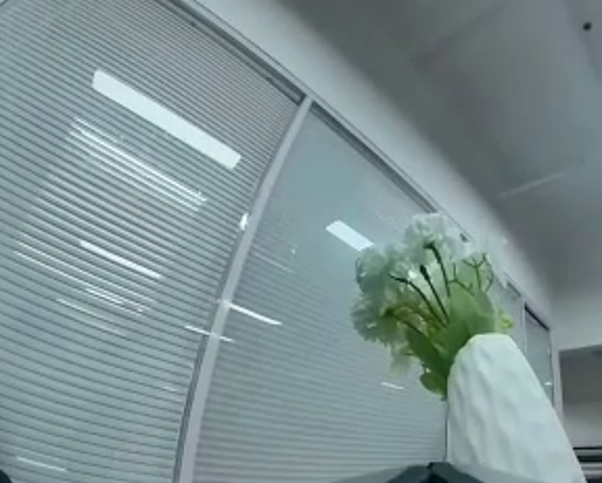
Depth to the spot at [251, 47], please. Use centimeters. 124.5 centimeters
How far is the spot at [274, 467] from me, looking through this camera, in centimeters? 77.3 centimeters
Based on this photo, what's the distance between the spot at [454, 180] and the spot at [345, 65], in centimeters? 99.4 centimeters
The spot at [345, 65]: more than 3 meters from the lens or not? Nope
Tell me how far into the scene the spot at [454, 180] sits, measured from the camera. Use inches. 76.5 inches
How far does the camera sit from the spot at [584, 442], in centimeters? 371.5 centimeters
